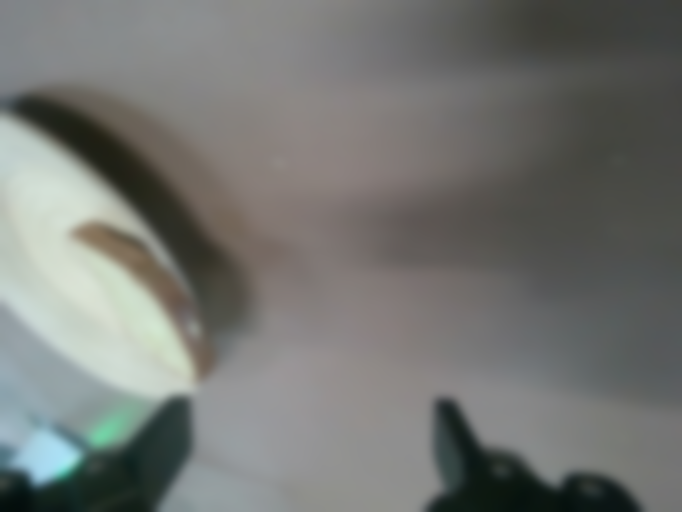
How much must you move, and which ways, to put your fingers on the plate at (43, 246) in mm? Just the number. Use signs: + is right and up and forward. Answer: [-272, +44, +233]
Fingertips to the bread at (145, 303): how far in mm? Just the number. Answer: 180
